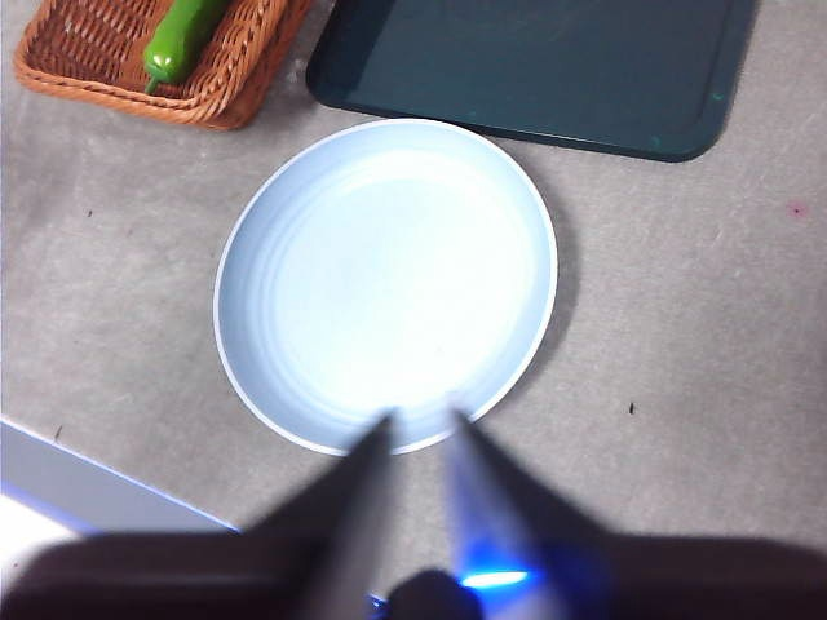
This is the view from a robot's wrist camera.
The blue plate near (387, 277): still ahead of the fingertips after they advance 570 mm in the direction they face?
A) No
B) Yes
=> A)
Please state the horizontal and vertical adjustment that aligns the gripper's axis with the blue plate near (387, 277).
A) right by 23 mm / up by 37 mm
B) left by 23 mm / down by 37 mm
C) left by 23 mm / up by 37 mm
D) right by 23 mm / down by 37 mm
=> B)
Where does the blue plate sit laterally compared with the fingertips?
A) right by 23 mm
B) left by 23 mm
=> B)
